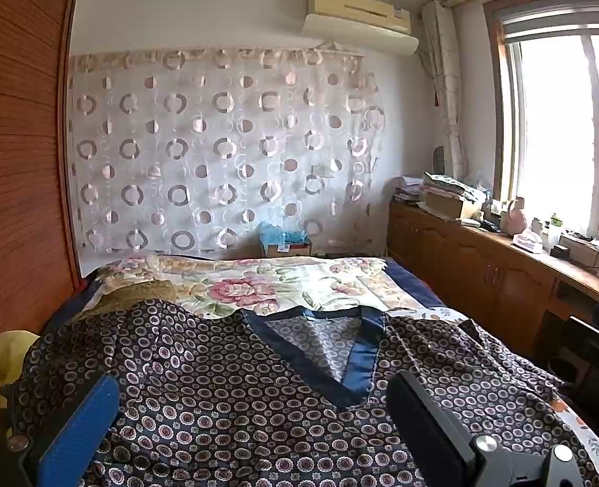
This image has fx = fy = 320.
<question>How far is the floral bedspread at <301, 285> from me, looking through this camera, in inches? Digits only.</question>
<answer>51.9</answer>
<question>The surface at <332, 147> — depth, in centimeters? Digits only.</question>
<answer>218.1</answer>
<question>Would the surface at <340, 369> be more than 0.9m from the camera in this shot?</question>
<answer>No.</answer>
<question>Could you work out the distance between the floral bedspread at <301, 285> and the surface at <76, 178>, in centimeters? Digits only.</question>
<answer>170.5</answer>
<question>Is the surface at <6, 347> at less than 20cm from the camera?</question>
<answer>No.</answer>
